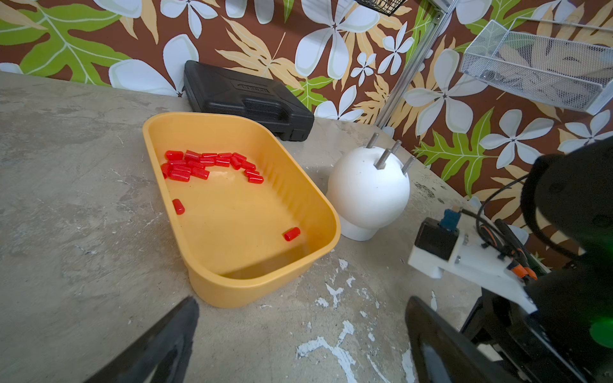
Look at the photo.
remaining gripper advance to the yellow tray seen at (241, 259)? In cm, please.
11.5cm

L/R offset to the yellow tray from the tips? In cm, please.
Left by 6.9cm

Please report the left/right offset of the protruding screw seen at (380, 165) from the gripper. In cm, please.
Right by 9.9cm

Depth to the protruding screw seen at (380, 165), please. In cm, please.
28.0cm

